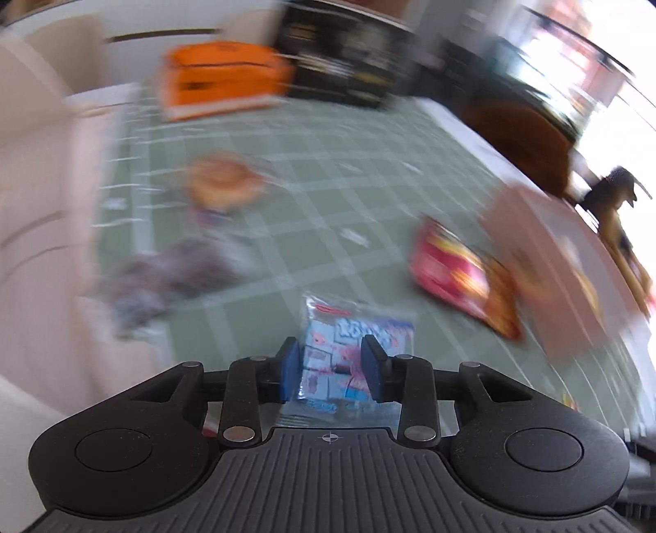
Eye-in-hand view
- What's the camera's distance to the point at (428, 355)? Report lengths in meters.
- about 0.201 m
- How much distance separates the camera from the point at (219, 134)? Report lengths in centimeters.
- about 29.5 cm
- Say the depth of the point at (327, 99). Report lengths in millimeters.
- about 439 mm
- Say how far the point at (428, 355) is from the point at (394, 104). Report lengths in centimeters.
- about 51.9 cm
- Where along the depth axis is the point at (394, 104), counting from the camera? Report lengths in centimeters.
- about 53.9 cm
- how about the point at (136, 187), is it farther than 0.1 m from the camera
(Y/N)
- Y
